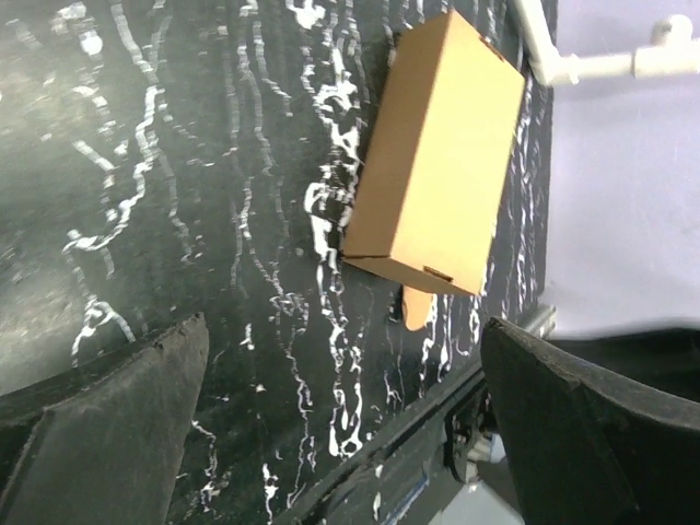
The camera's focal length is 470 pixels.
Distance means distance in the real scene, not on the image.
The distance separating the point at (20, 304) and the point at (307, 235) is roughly 16 centimetres.
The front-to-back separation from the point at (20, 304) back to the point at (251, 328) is 10 centimetres.
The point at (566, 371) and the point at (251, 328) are 21 centimetres apart.
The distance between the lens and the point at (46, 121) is 18 centimetres.
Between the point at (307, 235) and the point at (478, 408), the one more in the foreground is the point at (307, 235).
